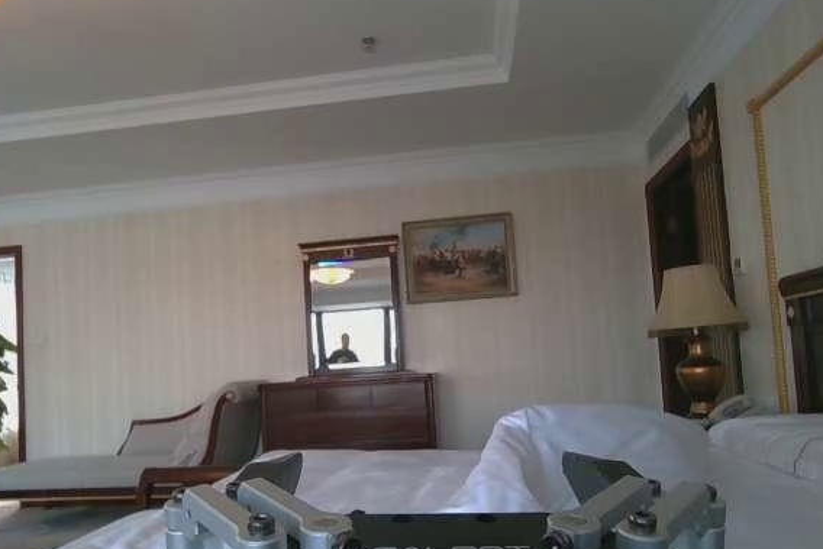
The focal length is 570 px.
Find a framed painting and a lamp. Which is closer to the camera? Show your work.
Framed painting: pixel (460, 257), depth ≈ 405.4 cm
Lamp: pixel (694, 303), depth ≈ 256.0 cm
Depths: 256.0 < 405.4
Answer: lamp
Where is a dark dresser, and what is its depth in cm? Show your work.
Position in the image: (360, 412)
Endpoints: (263, 414), (434, 409)
Apparent size = √((434 − 263)² + (414 − 409)²) = 171 px
Physical size ≈ 110.5 cm
Distance = focal length × physical size / apparent size = 570 × 110.5 / 171 = 368.3 cm
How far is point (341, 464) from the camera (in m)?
1.824
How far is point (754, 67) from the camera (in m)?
2.410
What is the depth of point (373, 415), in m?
3.617
